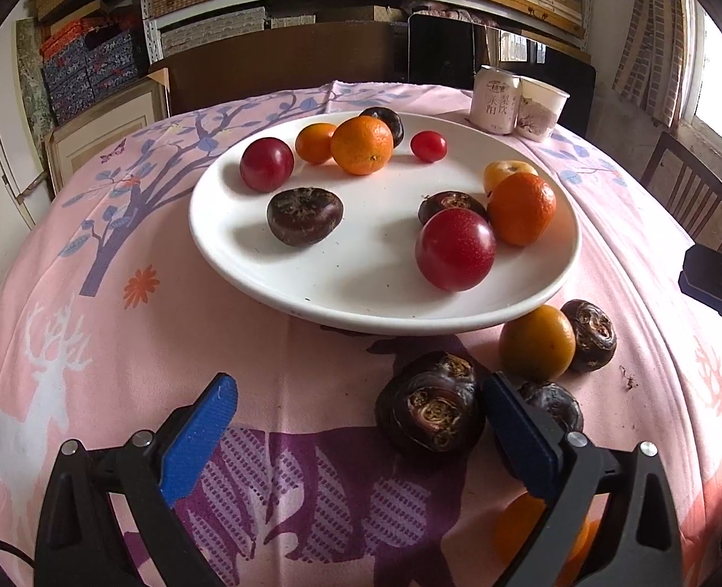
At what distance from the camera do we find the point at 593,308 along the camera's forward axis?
128 mm

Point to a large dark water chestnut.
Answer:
[430,411]

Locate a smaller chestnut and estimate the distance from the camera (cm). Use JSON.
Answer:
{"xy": [552, 404], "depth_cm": 9.7}

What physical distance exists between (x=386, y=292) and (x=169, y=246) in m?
0.156

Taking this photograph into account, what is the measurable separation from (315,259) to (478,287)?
0.088 m

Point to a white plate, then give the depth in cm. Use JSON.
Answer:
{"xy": [362, 265], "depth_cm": 15.7}

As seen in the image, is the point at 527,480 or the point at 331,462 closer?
the point at 527,480

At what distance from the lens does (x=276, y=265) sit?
6.03 inches

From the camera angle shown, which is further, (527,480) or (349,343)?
(349,343)

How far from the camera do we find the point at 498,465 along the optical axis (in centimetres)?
10.1

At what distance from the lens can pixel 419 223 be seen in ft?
0.602

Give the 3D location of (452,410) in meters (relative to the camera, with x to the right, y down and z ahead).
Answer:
(0.033, 0.042, 0.099)

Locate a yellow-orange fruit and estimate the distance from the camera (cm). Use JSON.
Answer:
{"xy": [537, 343], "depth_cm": 10.8}

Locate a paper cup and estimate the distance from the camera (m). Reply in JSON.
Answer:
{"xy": [542, 107], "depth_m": 0.282}

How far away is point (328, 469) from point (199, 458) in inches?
1.99

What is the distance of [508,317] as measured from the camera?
103 millimetres

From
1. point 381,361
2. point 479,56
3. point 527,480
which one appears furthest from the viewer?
point 479,56

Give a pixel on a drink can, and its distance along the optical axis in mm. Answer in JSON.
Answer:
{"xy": [493, 100], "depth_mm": 294}

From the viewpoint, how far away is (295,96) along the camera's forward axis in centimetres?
38.1

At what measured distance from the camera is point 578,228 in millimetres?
139

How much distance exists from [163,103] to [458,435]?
1.187 meters

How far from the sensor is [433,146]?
22.7 cm

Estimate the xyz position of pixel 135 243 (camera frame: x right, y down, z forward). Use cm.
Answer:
(-17.7, -3.9, 18.4)
